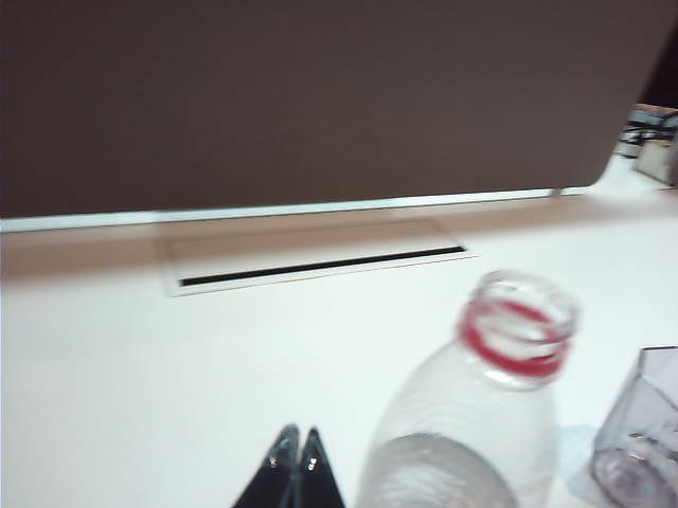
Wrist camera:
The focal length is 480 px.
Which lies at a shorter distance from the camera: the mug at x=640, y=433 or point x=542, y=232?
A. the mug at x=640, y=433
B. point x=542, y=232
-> A. the mug at x=640, y=433
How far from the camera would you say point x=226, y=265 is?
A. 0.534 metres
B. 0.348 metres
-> A. 0.534 metres
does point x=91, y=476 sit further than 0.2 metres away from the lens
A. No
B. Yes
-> B. Yes
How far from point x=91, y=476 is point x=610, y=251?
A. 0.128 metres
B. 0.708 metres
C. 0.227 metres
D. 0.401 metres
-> B. 0.708 metres
